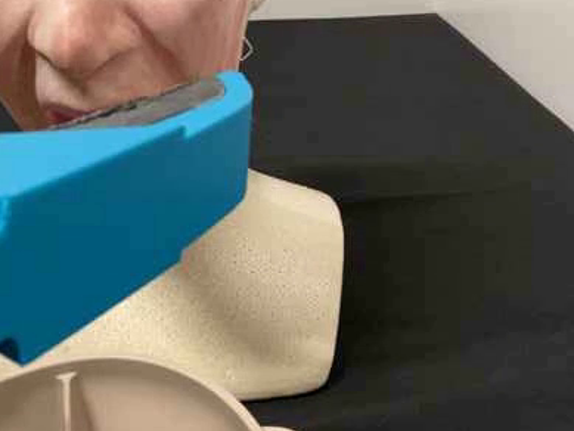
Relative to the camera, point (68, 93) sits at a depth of 22 cm.
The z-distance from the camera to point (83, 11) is 20 cm.
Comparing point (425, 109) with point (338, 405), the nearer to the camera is point (338, 405).
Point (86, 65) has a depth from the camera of 21 cm.
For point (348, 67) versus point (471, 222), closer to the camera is point (471, 222).
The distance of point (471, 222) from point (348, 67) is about 32 cm.
